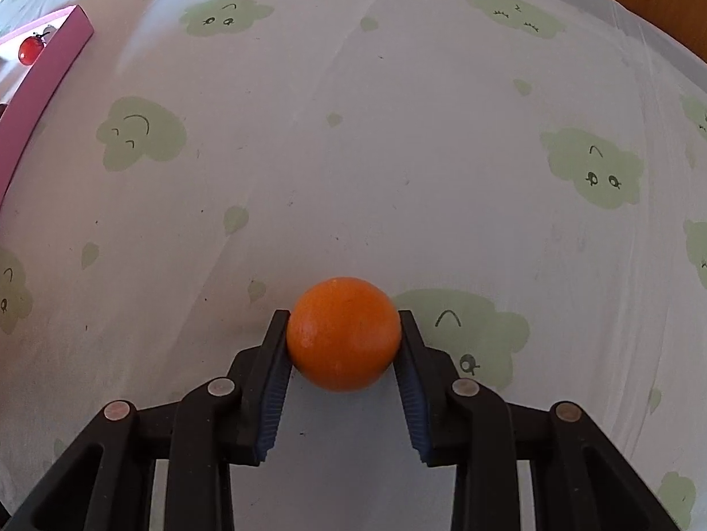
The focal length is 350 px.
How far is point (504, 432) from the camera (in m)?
0.060
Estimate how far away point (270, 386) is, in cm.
8.1
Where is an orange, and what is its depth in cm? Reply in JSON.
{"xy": [344, 324], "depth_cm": 9.5}
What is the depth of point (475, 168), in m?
0.143
